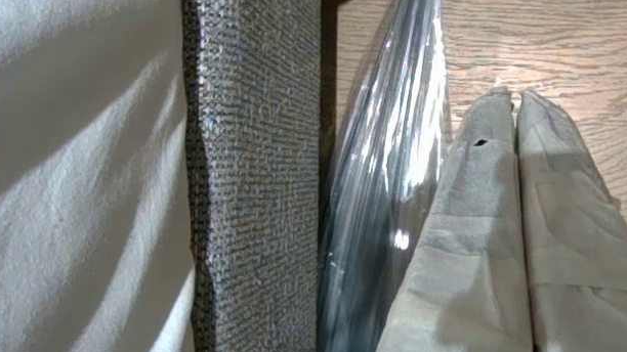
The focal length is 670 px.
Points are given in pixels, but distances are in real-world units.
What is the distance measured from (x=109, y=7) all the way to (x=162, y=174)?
68 mm

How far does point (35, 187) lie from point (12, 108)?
0.076 feet

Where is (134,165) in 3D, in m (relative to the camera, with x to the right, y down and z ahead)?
(-0.061, -0.004, 0.250)

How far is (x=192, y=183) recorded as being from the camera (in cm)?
31.4

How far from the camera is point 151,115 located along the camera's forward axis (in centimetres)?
26.2

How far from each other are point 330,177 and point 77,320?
409 millimetres

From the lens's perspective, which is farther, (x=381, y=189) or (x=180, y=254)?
(x=381, y=189)

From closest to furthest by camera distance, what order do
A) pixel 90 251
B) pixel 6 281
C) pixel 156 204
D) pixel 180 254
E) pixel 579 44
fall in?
pixel 6 281 → pixel 90 251 → pixel 156 204 → pixel 180 254 → pixel 579 44

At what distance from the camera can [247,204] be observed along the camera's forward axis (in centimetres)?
34.9

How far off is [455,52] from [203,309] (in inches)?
15.21

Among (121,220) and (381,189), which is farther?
(381,189)

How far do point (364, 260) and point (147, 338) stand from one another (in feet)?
1.101

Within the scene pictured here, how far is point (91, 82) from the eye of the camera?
22.4 cm

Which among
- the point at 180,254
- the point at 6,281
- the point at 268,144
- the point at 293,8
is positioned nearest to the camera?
the point at 6,281

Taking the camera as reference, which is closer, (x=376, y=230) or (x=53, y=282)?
(x=53, y=282)

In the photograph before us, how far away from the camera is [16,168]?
0.637 ft

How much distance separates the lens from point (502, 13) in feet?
1.944

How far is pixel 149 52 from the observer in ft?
0.845

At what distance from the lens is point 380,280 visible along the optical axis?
577 millimetres

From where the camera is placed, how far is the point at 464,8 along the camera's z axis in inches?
23.66

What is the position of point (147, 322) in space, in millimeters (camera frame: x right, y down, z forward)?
(-58, 53, 260)

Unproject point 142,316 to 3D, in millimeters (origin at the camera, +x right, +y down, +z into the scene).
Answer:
(-59, 50, 256)

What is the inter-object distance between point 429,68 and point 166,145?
36.5cm
